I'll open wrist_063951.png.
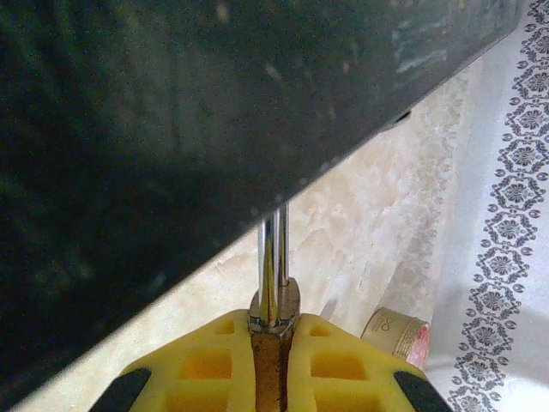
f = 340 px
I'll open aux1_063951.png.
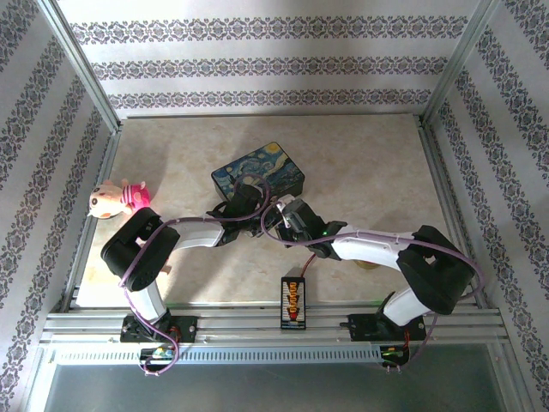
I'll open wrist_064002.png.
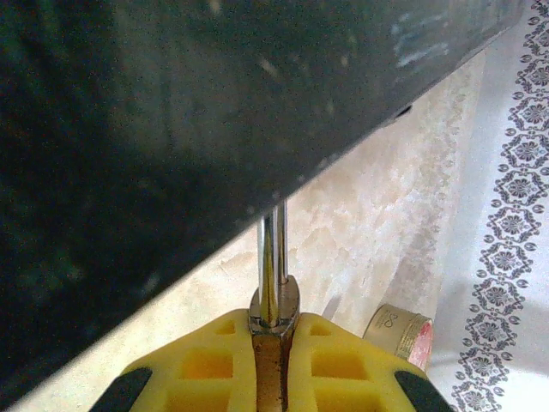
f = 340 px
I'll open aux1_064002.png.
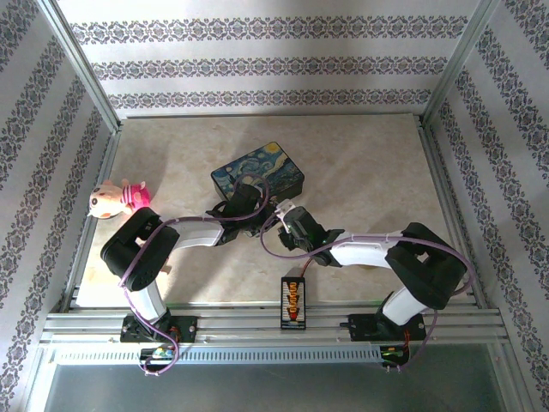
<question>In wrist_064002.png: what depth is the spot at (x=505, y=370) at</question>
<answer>21.0 inches</answer>
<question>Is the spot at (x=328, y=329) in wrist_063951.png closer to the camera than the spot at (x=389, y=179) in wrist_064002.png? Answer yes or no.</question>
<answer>yes</answer>
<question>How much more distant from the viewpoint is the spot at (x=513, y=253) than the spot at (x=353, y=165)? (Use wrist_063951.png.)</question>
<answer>12.1 inches</answer>
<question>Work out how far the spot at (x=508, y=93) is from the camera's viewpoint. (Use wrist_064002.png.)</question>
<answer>21.9 inches</answer>
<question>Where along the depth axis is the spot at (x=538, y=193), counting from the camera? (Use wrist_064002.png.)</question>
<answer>20.6 inches</answer>
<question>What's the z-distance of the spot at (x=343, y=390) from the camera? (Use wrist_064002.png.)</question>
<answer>2.3 inches</answer>
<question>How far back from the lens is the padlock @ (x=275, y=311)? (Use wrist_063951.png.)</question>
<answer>3.2 inches</answer>
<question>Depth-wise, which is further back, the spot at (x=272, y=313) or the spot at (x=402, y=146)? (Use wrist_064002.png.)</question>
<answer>the spot at (x=402, y=146)</answer>
